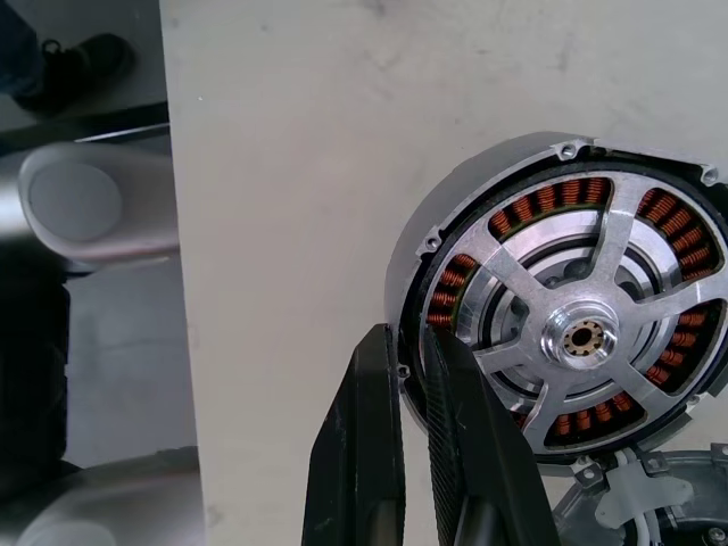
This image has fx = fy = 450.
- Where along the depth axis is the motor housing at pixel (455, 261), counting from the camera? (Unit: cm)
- 9.4 cm
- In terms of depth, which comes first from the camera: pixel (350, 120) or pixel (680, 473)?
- pixel (680, 473)
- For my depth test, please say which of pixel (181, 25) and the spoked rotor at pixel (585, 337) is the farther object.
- pixel (181, 25)
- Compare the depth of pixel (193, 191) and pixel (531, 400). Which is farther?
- pixel (193, 191)
